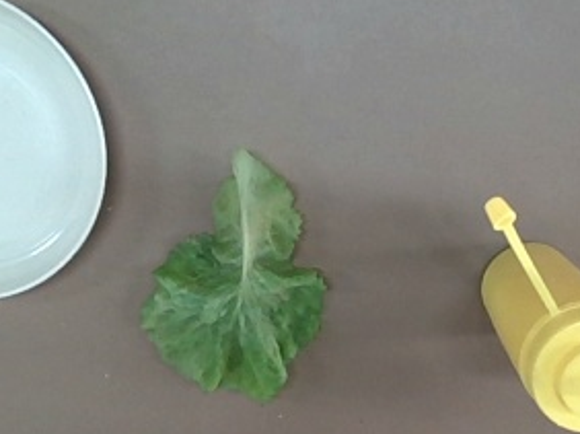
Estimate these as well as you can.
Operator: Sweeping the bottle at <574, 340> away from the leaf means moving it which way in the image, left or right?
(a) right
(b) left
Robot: a
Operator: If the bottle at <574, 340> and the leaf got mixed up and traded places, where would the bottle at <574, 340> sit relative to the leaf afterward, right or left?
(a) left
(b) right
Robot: a
